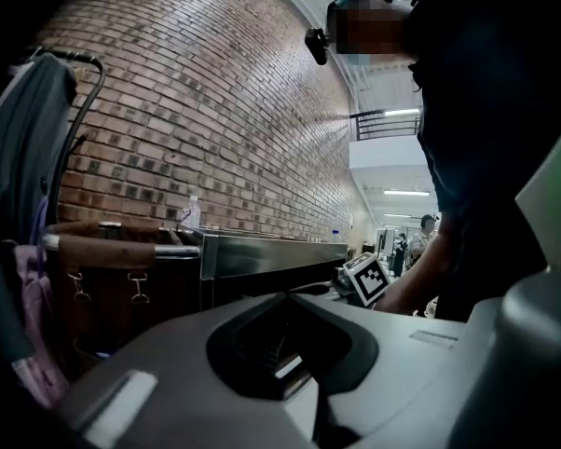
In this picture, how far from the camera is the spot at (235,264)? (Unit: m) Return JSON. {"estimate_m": 0.266}
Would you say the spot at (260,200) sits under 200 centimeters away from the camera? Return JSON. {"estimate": true}
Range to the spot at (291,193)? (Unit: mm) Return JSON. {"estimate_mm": 1179}
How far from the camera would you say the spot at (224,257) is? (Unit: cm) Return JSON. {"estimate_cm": 24.9}
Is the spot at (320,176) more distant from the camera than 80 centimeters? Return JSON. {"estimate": true}
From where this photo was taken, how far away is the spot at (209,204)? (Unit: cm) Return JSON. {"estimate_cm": 67.0}
